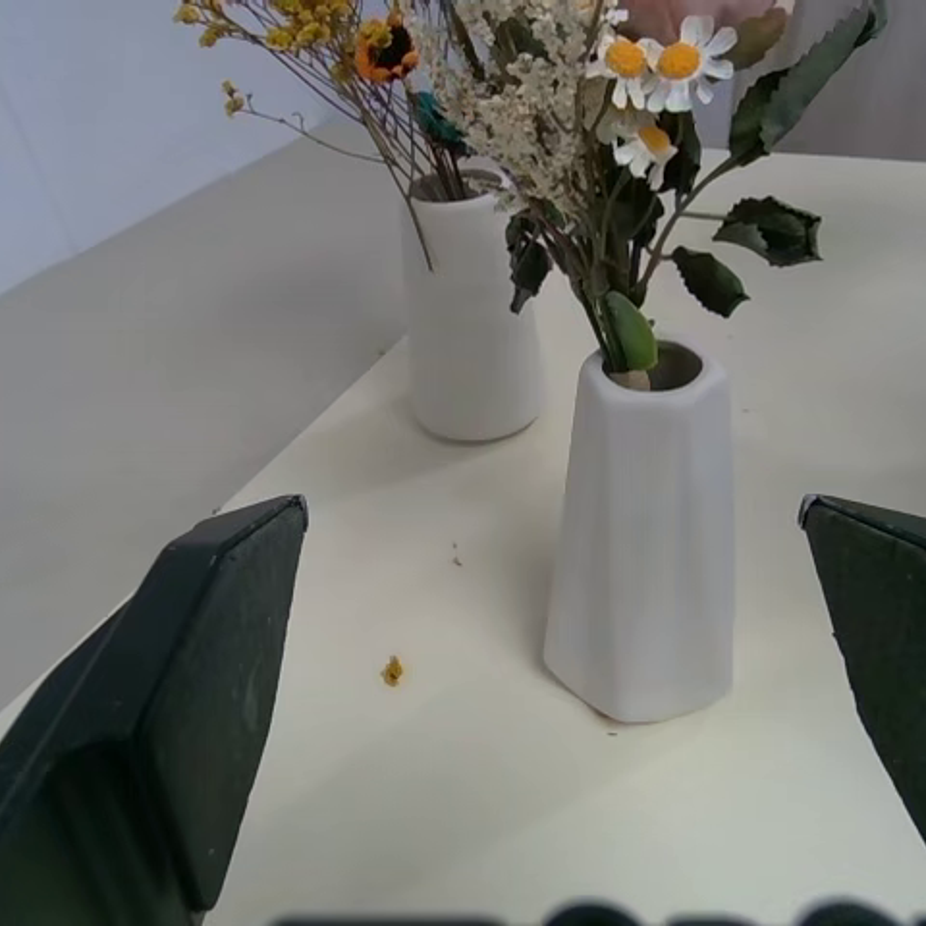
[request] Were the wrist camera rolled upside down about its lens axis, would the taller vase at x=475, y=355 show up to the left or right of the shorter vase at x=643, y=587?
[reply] right
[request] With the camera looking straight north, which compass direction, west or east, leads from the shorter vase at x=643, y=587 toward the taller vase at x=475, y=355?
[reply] west
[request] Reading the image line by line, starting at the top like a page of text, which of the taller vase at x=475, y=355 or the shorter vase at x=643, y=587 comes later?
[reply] the shorter vase
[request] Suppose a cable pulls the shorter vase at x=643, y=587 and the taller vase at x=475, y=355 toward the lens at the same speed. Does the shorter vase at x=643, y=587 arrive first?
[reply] yes
